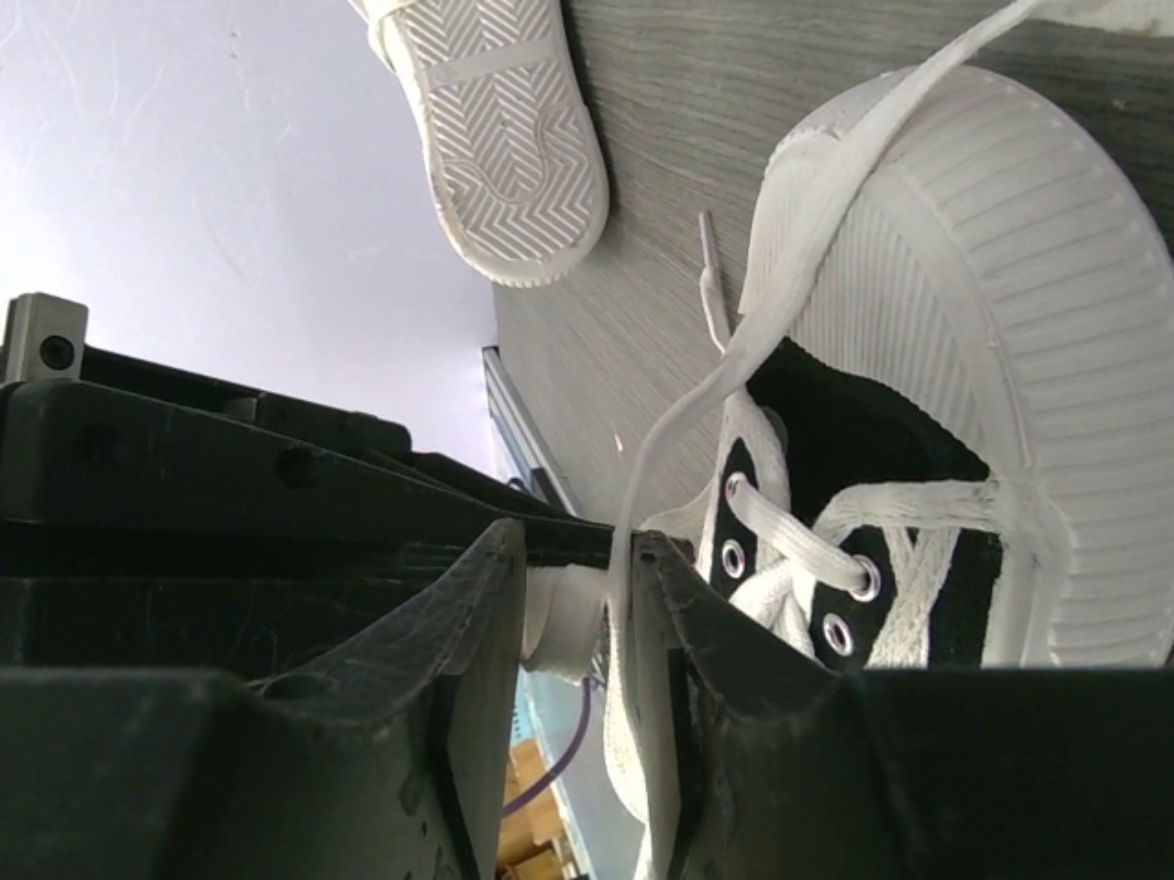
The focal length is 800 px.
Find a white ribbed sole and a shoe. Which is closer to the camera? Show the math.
White ribbed sole: at (1000, 301), depth ≈ 11.4 cm
Shoe: at (476, 54), depth ≈ 34.8 cm
Comparison: 11.4 < 34.8
Answer: white ribbed sole
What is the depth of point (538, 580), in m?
0.15
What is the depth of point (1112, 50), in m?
0.12
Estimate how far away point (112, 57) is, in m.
0.59
